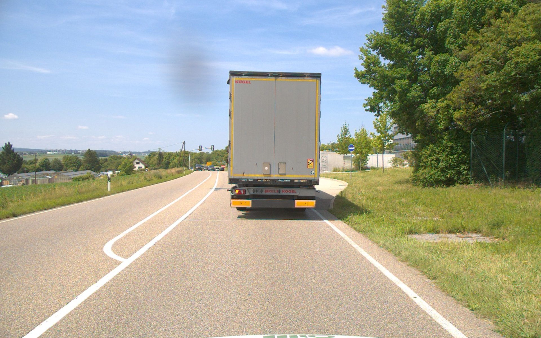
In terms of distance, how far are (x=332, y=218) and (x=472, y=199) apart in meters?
5.90

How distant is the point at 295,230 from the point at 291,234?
74 cm

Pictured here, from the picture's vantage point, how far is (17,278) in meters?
6.05

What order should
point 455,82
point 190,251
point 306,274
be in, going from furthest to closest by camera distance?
point 455,82
point 190,251
point 306,274

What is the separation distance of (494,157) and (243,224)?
15191 millimetres

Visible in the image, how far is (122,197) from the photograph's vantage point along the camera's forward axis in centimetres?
2241

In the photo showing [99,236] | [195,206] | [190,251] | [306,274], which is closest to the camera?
[306,274]

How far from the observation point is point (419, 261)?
7.13 metres

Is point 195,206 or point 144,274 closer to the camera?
point 144,274

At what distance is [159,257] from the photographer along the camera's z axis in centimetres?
735

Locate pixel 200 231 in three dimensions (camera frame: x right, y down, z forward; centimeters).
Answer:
(-168, 140, 1029)

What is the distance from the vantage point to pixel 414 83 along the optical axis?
2302 cm

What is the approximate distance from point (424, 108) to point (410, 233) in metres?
13.2

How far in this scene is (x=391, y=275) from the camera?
250 inches

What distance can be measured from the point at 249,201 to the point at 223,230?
212 centimetres

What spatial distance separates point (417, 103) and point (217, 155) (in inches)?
567

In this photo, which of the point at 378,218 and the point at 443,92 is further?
the point at 443,92

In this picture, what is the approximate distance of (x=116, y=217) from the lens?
1322cm

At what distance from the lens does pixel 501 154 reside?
21826 mm

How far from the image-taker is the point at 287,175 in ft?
40.2

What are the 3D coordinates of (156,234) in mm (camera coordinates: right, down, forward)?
(-2548, 1398, 9813)

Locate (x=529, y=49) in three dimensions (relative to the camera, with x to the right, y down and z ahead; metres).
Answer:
(8.21, -3.59, 14.65)

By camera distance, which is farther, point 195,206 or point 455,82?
point 455,82
